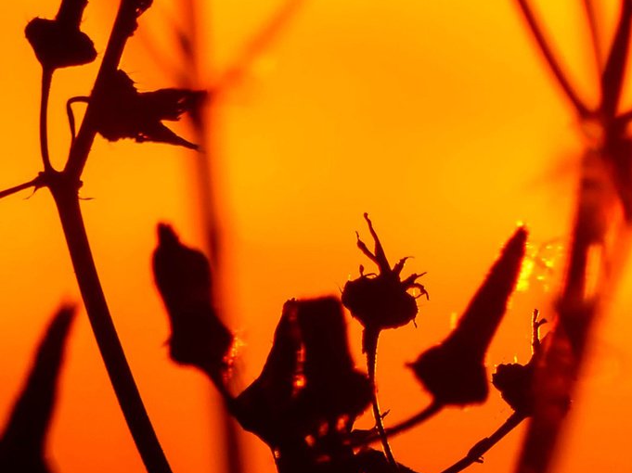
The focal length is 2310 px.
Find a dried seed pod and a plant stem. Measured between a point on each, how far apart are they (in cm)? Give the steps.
Dried seed pod: pixel (472, 336), depth ≈ 22.8 cm
Plant stem: pixel (146, 428), depth ≈ 22.5 cm
Gap across the image ≈ 3.3 cm
Depth gap = 22.8 − 22.5 = 0.3 cm
Straight-line distance = √(gap across the image² + depth gap²) = √(3.3² + 0.3²) = 3.3 cm
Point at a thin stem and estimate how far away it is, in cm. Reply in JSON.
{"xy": [216, 251], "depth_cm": 25.4}
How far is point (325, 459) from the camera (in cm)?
21.3
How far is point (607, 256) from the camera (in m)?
0.235
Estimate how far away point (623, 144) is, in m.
0.254
